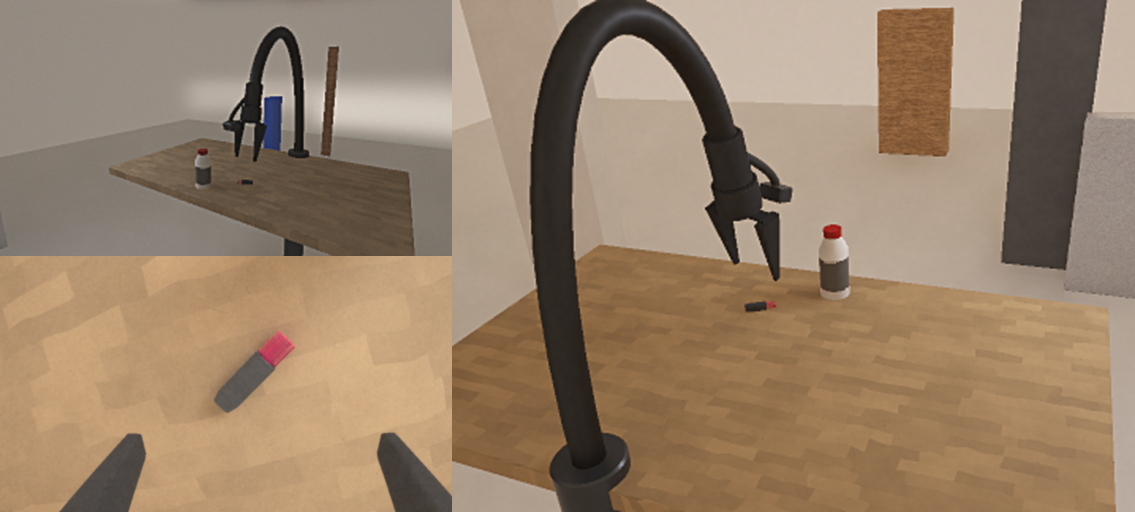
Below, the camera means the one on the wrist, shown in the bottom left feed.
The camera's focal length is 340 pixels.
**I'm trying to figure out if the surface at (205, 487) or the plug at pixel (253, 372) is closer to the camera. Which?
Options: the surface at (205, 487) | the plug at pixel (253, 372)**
the plug at pixel (253, 372)

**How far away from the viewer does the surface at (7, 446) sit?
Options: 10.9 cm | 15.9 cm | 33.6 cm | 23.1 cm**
23.1 cm

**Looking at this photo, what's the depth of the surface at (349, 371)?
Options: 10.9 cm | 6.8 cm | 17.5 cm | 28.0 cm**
17.5 cm

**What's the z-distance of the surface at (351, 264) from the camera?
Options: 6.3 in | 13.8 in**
6.3 in

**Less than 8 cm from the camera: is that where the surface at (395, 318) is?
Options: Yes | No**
No

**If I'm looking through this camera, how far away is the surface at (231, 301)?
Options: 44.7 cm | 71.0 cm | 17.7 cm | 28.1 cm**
17.7 cm

